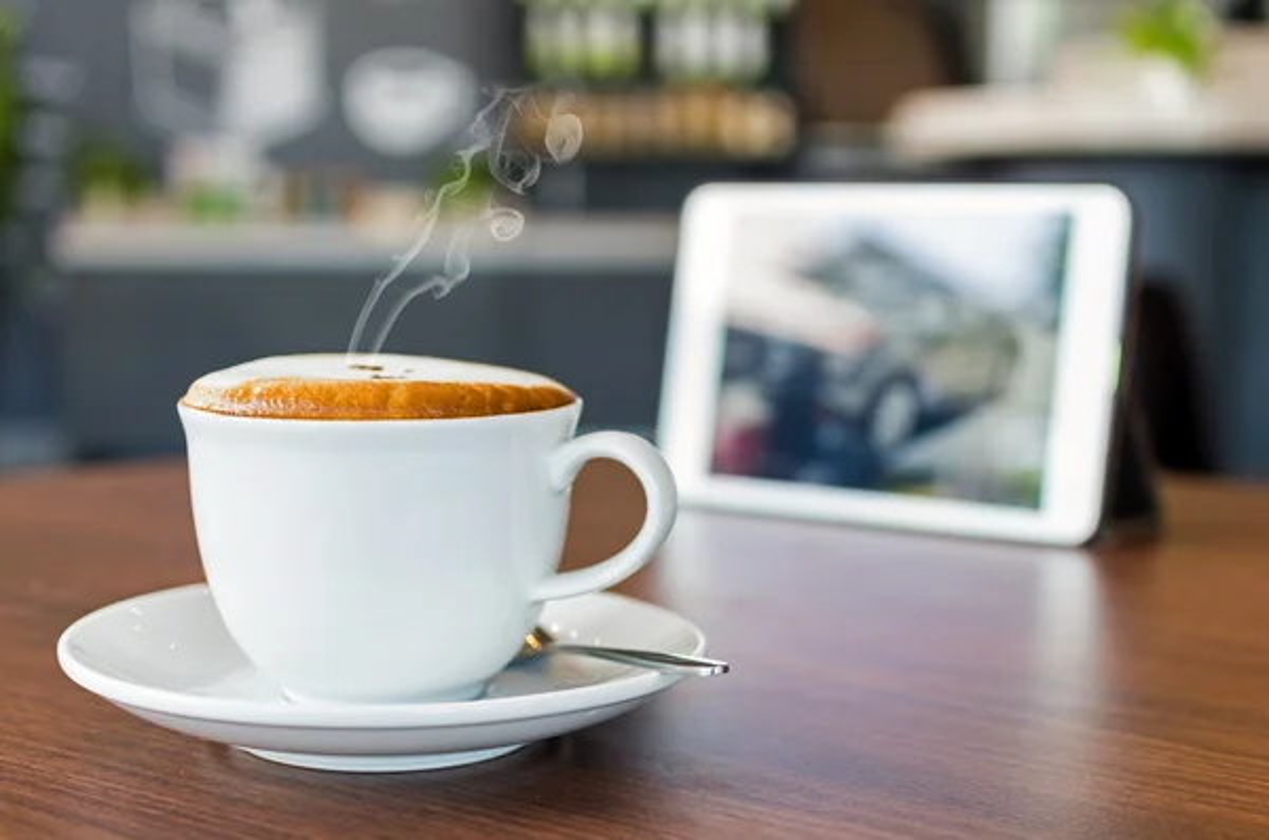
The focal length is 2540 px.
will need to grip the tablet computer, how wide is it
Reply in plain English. The tablet computer: about 17.4 cm.
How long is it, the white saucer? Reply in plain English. Best guess, 14.1 cm.
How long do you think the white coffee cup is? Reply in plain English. 11.2 cm or so.
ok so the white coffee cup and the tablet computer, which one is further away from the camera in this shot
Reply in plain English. The tablet computer is deeper.
